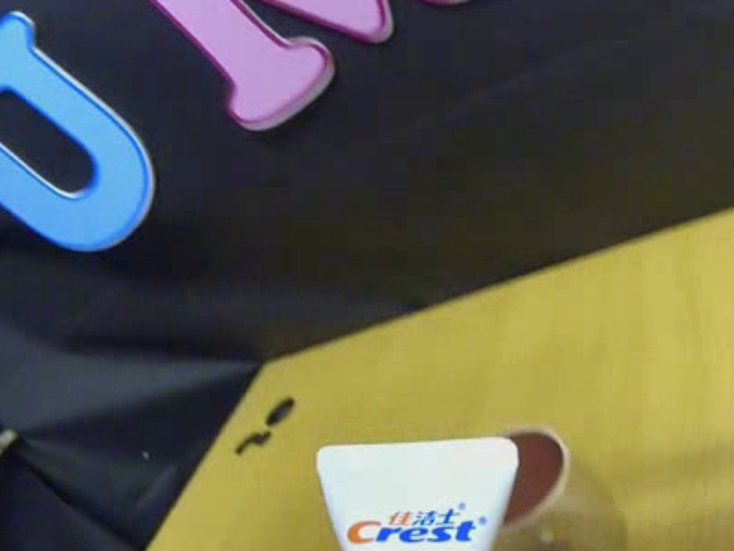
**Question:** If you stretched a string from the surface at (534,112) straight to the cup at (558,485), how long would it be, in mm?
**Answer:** 362

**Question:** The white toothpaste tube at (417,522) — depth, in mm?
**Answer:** 122

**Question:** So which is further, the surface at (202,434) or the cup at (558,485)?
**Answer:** surface at (202,434)

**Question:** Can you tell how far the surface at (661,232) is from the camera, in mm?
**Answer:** 553

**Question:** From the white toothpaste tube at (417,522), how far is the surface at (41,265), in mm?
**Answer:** 847

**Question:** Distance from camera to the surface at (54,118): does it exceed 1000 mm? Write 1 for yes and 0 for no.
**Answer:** 0

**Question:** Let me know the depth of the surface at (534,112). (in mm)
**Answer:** 488

